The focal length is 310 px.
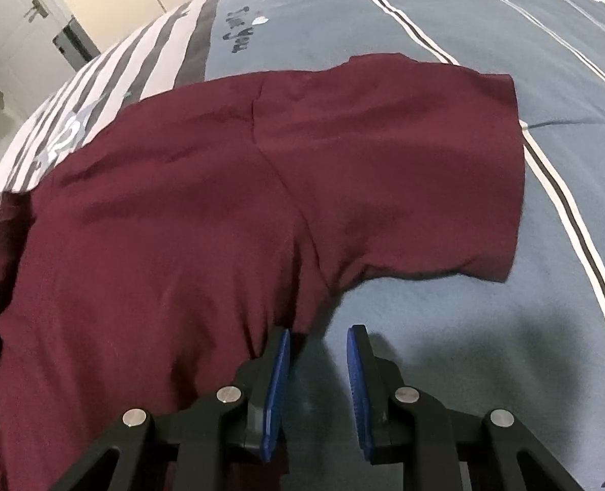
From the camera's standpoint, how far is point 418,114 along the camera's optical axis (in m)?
0.177

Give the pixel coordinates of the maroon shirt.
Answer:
(225, 206)

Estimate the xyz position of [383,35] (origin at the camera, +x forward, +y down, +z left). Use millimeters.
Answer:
(276, -229, -85)

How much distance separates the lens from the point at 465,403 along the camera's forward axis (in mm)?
120

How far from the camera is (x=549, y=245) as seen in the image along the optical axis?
14.2cm

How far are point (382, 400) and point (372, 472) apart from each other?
0.072 meters

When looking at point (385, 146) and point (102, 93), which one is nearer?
point (385, 146)

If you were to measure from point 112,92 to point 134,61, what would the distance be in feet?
0.351

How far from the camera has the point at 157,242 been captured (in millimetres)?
186

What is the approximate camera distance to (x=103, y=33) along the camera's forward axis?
1.027 m

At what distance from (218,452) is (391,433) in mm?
44

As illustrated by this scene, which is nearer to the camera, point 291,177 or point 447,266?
point 447,266

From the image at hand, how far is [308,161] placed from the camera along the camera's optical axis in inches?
7.02

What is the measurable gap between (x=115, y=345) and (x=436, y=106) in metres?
0.251

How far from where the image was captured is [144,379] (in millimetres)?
144

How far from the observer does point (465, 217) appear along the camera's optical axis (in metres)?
0.147

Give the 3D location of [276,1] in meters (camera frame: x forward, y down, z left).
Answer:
(0.414, -0.416, 0.049)

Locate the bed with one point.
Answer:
(596, 68)
